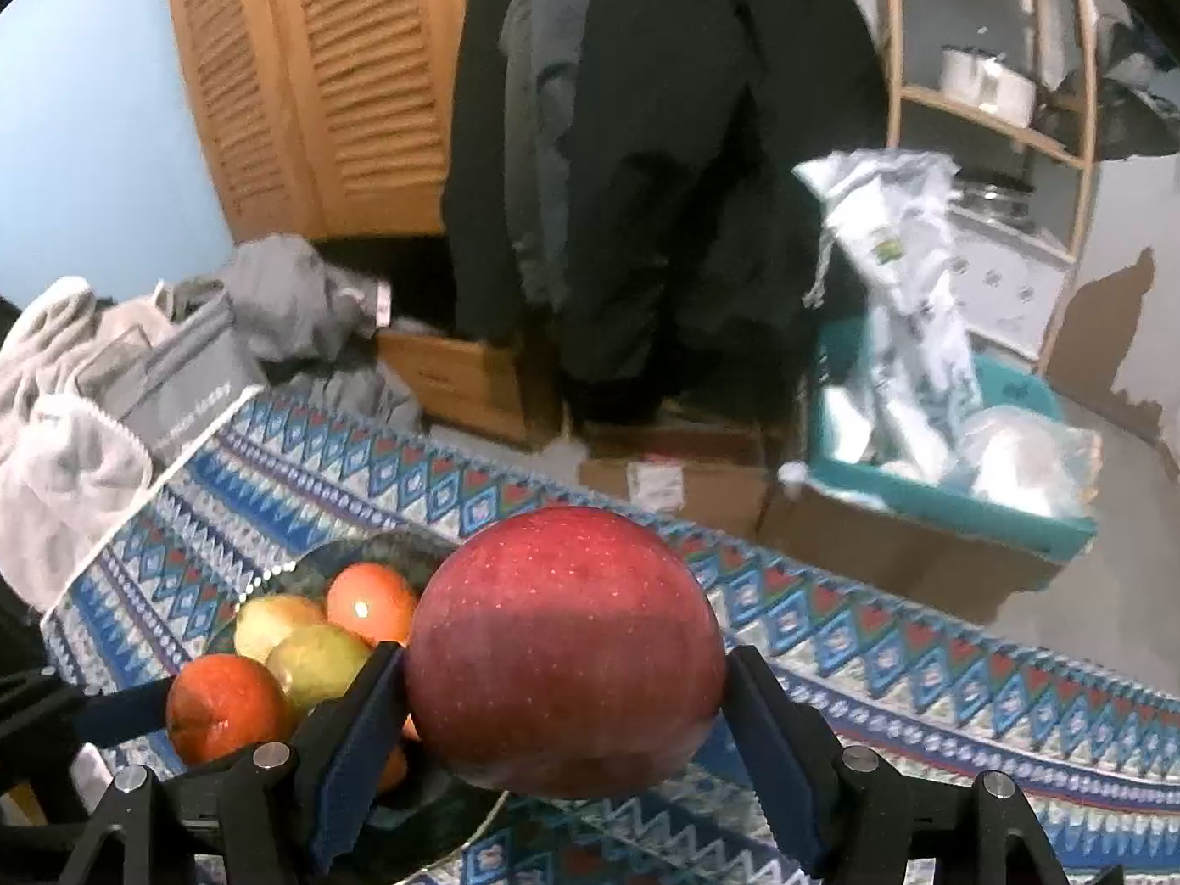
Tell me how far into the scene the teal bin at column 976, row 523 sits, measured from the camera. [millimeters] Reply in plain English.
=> The teal bin at column 976, row 523 sits 391mm from the camera.
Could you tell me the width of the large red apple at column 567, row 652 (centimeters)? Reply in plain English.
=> Width-wise, the large red apple at column 567, row 652 comes in at 6.7cm.
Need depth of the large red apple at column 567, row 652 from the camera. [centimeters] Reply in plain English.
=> The depth of the large red apple at column 567, row 652 is 9.3cm.
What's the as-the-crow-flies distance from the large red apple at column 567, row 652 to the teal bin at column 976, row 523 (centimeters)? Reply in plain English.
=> A straight line from the large red apple at column 567, row 652 to the teal bin at column 976, row 523 would be 49.7cm long.
